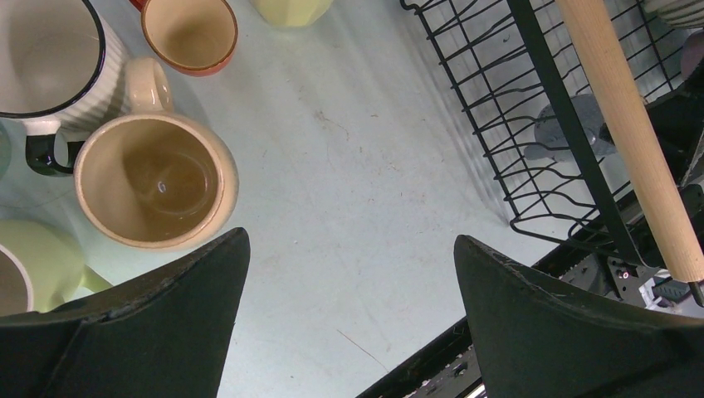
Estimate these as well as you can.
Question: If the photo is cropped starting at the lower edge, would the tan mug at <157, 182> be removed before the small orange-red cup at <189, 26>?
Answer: yes

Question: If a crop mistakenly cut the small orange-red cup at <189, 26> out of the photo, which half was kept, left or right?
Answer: right

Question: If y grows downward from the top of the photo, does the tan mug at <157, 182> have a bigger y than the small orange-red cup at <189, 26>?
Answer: yes

